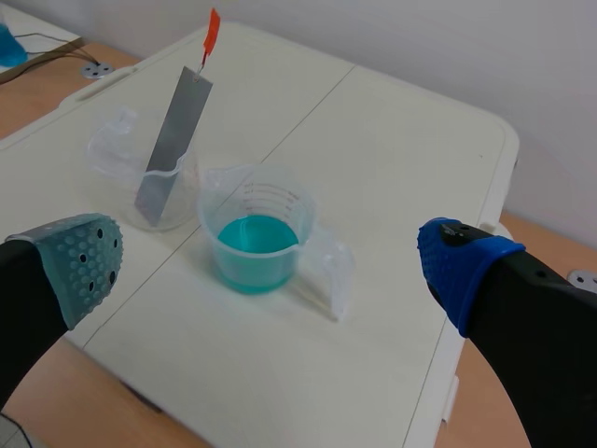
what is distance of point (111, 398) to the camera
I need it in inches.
about 18.8 inches

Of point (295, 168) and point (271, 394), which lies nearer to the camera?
point (271, 394)

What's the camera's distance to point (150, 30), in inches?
about 34.2 inches

